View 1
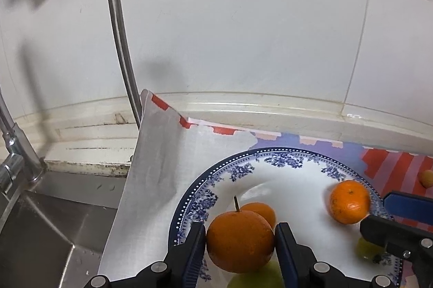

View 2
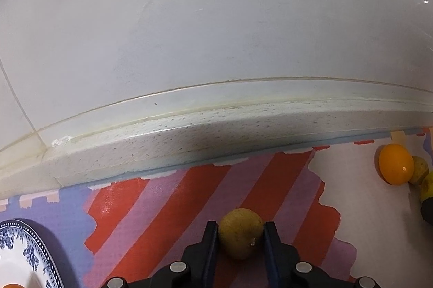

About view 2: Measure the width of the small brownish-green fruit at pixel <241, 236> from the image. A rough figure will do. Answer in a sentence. Measured across, the small brownish-green fruit at pixel <241, 236> comes to 1 in.
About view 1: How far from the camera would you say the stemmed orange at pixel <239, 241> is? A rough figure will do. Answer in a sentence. The camera is separated from the stemmed orange at pixel <239, 241> by 4 in.
